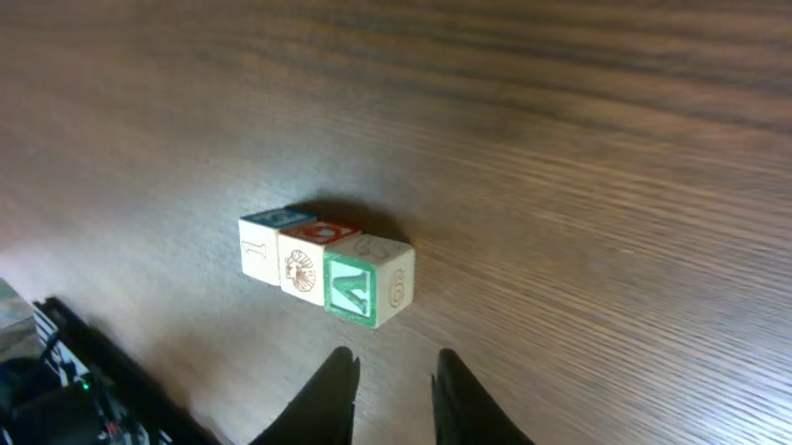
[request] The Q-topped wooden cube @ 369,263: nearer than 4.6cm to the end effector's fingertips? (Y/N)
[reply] N
